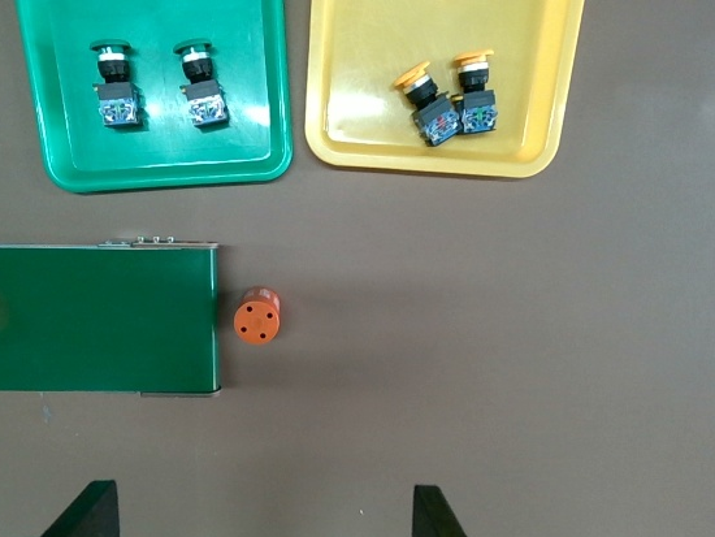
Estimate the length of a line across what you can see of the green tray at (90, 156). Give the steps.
Physical span: about 25.1 cm
Edge pixels: (33, 97), (286, 81)
Span in the image = sqrt((286 - 33)^2 + (97 - 81)^2) = 254 px
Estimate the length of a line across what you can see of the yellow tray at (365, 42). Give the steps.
Physical span: about 26.3 cm
Edge pixels: (307, 88), (567, 88)
Span in the image = 567 - 307 = 260 px
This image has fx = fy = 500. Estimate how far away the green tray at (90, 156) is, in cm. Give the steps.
Depth = focal length * physical span / span in the image = 500 * 25.1 / 254 = 49.4 cm
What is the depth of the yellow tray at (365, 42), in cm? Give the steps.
Depth = focal length * physical span / span in the image = 500 * 26.3 / 260 = 50.6 cm
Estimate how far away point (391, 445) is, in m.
0.63
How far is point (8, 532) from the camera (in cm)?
63.9
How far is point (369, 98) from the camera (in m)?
0.53
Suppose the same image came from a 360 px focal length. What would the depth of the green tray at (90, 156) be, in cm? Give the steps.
Depth = focal length * physical span / span in the image = 360 * 25.1 / 254 = 35.6 cm
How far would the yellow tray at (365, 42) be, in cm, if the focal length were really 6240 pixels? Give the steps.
Depth = focal length * physical span / span in the image = 6240 * 26.3 / 260 = 631.2 cm
